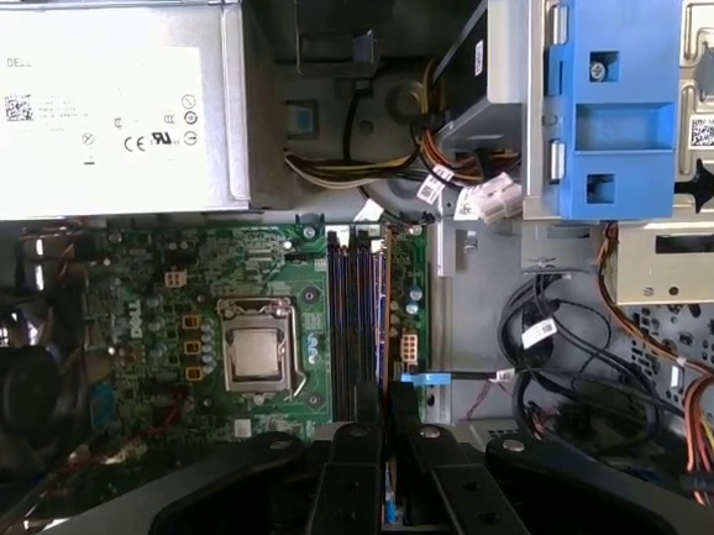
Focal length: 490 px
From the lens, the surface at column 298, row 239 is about 33.3 cm away.
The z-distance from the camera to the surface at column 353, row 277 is 33.0 cm.
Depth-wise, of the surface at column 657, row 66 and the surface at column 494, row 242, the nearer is the surface at column 657, row 66.
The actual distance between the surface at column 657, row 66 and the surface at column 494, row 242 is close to 18.6 cm.
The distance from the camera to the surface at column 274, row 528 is 10.4 cm.
